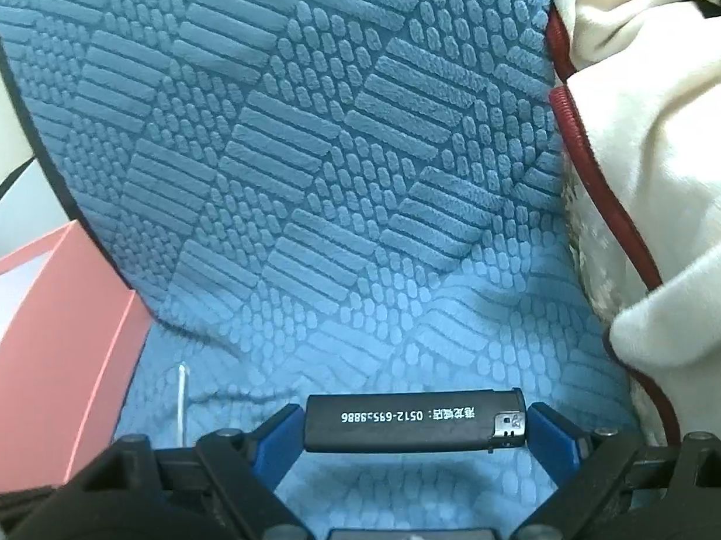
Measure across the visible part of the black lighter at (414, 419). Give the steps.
True size: about 1.9 cm
Edges: (414, 393), (416, 452)
Size in pixels = sqrt((416 - 414)^2 + (452 - 393)^2) = 59 px
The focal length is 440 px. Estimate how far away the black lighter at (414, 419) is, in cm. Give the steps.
Distance = focal length * true size / size in pixels = 440 * 1.9 / 59 = 14.2 cm
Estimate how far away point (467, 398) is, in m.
0.14
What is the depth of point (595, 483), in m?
0.07
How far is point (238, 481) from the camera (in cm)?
7.2
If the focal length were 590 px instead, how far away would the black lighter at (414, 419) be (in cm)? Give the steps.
Distance = focal length * true size / size in pixels = 590 * 1.9 / 59 = 19.0 cm
